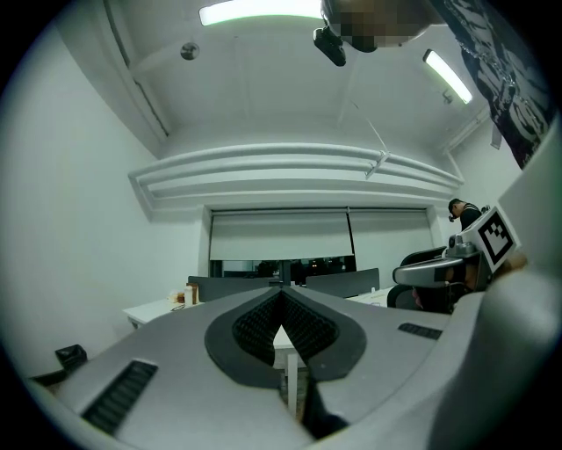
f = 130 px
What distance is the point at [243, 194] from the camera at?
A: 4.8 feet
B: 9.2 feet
A
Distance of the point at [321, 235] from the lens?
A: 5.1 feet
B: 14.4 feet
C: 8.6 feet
A
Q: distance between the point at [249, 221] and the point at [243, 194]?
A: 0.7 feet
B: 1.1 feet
B
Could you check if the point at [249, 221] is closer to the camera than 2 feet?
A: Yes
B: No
B
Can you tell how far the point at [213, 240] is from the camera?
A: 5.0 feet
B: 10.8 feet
A
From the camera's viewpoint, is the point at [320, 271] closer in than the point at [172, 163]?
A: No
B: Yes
A
